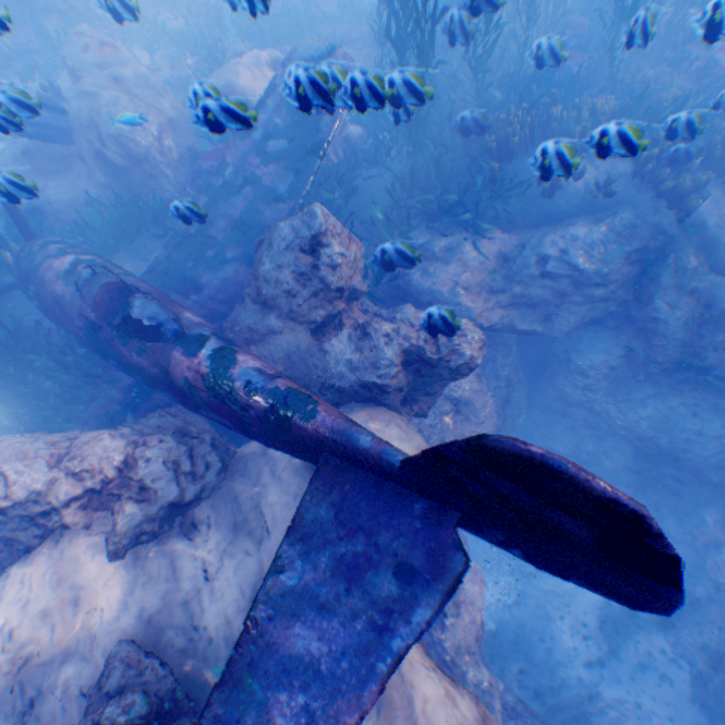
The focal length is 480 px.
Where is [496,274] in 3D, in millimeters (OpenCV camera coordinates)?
(2550, -1664, 9387)

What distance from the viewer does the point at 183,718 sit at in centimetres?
387

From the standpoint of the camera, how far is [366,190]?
10.9 m

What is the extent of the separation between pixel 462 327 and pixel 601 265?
4074 mm

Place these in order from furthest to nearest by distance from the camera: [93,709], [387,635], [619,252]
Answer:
[619,252], [93,709], [387,635]

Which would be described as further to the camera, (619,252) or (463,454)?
(619,252)

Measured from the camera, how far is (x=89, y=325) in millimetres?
6810

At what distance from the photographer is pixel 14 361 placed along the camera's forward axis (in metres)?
7.68

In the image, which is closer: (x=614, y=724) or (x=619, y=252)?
(x=619, y=252)

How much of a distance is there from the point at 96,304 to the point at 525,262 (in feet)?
24.5

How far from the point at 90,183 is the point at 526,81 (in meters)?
10.7

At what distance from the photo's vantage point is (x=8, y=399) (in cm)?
731

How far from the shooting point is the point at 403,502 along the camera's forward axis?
4.08 meters

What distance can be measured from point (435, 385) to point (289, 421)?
2.86 meters

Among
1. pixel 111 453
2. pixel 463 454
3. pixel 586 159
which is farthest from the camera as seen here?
pixel 586 159

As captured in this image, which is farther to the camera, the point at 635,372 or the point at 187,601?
the point at 635,372

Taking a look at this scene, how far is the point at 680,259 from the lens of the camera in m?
9.05

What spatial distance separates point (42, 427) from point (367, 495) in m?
5.80

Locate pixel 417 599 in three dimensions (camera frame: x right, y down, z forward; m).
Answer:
(0.40, 1.77, 3.53)

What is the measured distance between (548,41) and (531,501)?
8.07m

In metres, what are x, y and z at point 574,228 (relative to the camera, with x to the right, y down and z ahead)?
(4.08, -2.58, 9.57)

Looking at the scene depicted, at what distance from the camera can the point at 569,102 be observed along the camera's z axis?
12187 millimetres

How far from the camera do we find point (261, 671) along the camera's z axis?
3.41 metres
